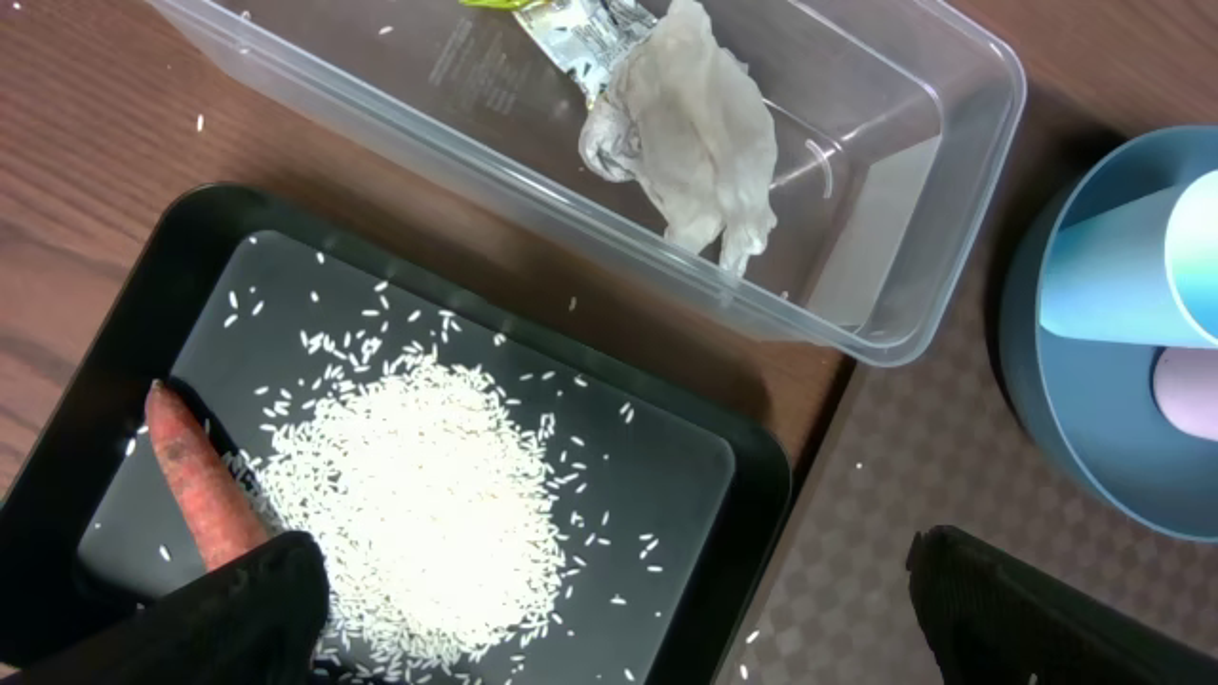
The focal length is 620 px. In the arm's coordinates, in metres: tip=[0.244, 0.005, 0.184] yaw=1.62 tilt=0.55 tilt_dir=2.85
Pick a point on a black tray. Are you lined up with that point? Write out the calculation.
Black tray: pixel (691, 484)
Spot straight below the gripper: (527, 439)
Gap right in the picture ≈ 0.078 m
Gap up in the picture ≈ -0.023 m
Picture right, in the arm's axes = (cos(yaw), sin(yaw)) = (cos(1.62), sin(1.62)) = (-0.049, 0.999)
Picture up, in the arm's axes = (-sin(yaw), cos(yaw)) = (-0.999, -0.049)
Move = gap right * picture right + gap up * picture up = 0.078 * (-0.049, 0.999) + (-0.023) * (-0.999, -0.049) = (0.019, 0.079) m
Goal = tip + move = (0.244, 0.005) + (0.019, 0.079) = (0.263, 0.084) m
Distance to move = sqrt(0.019^2 + 0.079^2) = 0.081 m
Lined up (within 0.02 m)? 0.081 >= 0.02, so no
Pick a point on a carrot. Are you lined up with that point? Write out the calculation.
Carrot: pixel (221, 520)
Spot straight below the gripper: (527, 439)
Gap right in the picture ≈ -0.121 m
Gap up in the picture ≈ -0.030 m
Picture right, in the arm's axes = (cos(yaw), sin(yaw)) = (cos(1.62), sin(1.62)) = (-0.049, 0.999)
Picture up, in the arm's axes = (-sin(yaw), cos(yaw)) = (-0.999, -0.049)
Move = gap right * picture right + gap up * picture up = -0.121 * (-0.049, 0.999) + (-0.030) * (-0.999, -0.049) = (0.036, -0.119) m
Goal = tip + move = (0.244, 0.005) + (0.036, -0.119) = (0.280, -0.114) m
Distance to move = sqrt(0.036^2 + (-0.119)^2) = 0.124 m
Lined up (within 0.02 m)? 0.124 >= 0.02, so no
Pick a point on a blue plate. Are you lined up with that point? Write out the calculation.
Blue plate: pixel (1100, 430)
Spot straight below the gripper: (527, 439)
Gap right in the picture ≈ 0.310 m
Gap up in the picture ≈ 0.002 m
Picture right, in the arm's axes = (cos(yaw), sin(yaw)) = (cos(1.62), sin(1.62)) = (-0.049, 0.999)
Picture up, in the arm's axes = (-sin(yaw), cos(yaw)) = (-0.999, -0.049)
Move = gap right * picture right + gap up * picture up = 0.310 * (-0.049, 0.999) + 0.002 * (-0.999, -0.049) = (-0.017, 0.310) m
Goal = tip + move = (0.244, 0.005) + (-0.017, 0.310) = (0.227, 0.315) m
Distance to move = sqrt((-0.017)^2 + 0.310^2) = 0.310 m
Lined up (within 0.02 m)? 0.310 >= 0.02, so no
